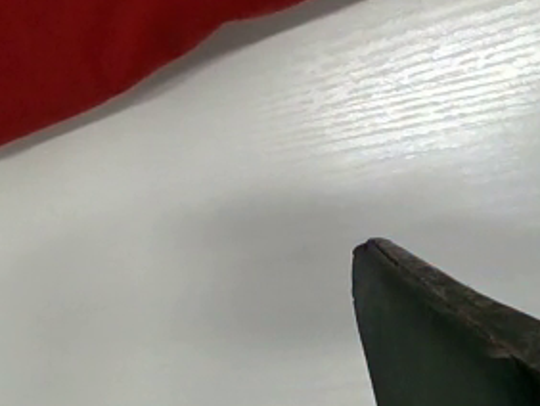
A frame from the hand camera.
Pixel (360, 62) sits 214mm from the camera.
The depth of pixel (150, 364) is 251mm.
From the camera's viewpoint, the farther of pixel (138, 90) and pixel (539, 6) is pixel (138, 90).
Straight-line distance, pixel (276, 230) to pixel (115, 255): 59mm.
